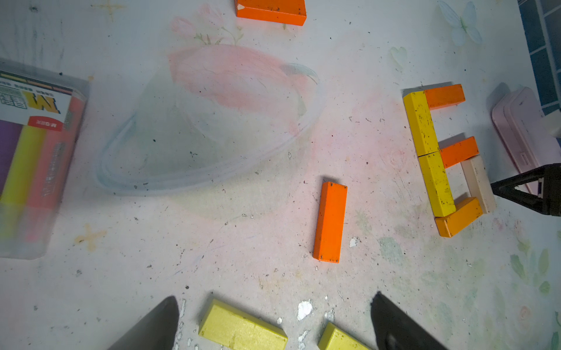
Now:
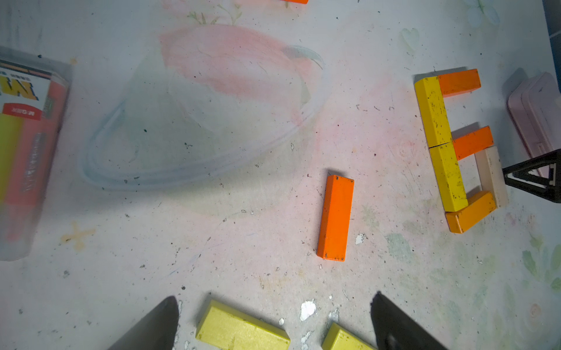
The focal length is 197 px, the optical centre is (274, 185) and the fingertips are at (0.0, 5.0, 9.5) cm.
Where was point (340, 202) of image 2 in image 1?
[334, 207]
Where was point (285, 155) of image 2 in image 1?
[282, 163]
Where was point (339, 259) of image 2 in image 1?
[334, 261]
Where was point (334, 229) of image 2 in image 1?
[329, 232]
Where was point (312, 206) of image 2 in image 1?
[308, 211]
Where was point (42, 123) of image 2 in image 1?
[62, 134]
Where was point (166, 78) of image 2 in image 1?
[174, 92]
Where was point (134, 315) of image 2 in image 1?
[140, 312]
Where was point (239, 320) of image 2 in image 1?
[239, 318]
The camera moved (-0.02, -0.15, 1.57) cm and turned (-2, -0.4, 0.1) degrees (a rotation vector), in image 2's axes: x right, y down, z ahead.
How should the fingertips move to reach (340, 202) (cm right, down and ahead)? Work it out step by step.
In image 1: (334, 207)
Lens distortion: small
With the camera's turn undone = (334, 207) rotated by (2, 0.4, -0.1) degrees = (335, 200)
Parallax in x = 335 - 340 = -5 px, too small to triangulate
Depth ≈ 22.3 cm
Right of the camera = (x - centre x) × depth / focal length = (340 - 274) × 22.3 / 197 = 7.5 cm
Down from the camera = (y - centre y) × depth / focal length = (202 - 185) × 22.3 / 197 = 1.9 cm
Offset = (right, down, depth) - fingertips = (7.5, 1.9, 22.3) - (0.0, 5.0, 9.5) = (7.5, -3.1, 12.8) cm
Would the fingertips close on that exact spot? no
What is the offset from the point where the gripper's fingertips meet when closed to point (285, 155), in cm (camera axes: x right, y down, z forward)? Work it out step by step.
In image 1: (282, 163)
Lens distortion: small
With the camera's turn undone = (282, 163) rotated by (2, 0.4, -0.1) degrees = (283, 156)
Parallax in x = 283 - 285 = -2 px, too small to triangulate
Depth ≈ 22.1 cm
Right of the camera ≈ 1.1 cm
Down from the camera ≈ -3.1 cm
Offset = (right, down, depth) - fingertips = (1.1, -3.1, 22.1) - (0.0, 5.0, 9.5) = (1.1, -8.1, 12.6) cm
Would the fingertips close on that exact spot? no
